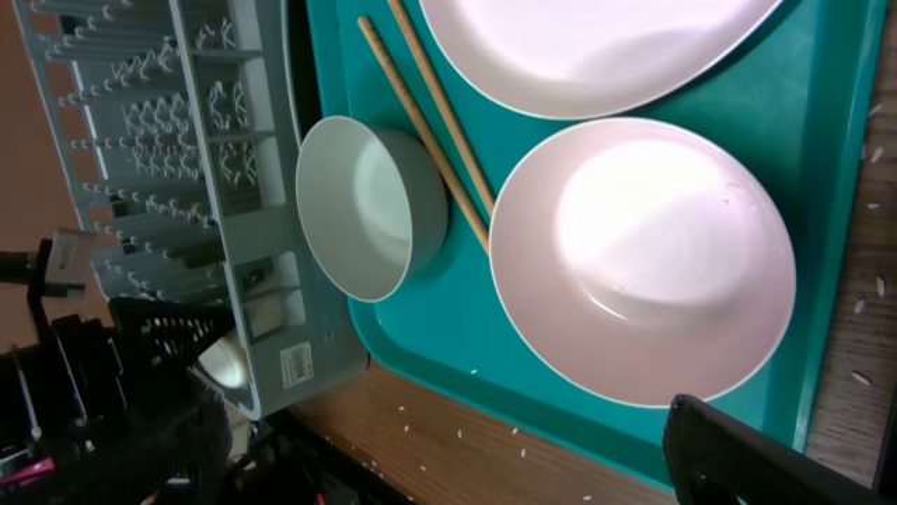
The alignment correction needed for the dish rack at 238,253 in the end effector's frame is 14.4 centimeters left and 6.1 centimeters down.
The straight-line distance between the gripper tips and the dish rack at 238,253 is 26.3 centimeters.
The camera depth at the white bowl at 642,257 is 21.7 centimeters.
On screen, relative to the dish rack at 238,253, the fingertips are lower.
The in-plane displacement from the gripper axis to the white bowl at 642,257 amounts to 9.4 centimeters right and 2.2 centimeters down.
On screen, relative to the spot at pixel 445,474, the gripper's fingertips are higher.
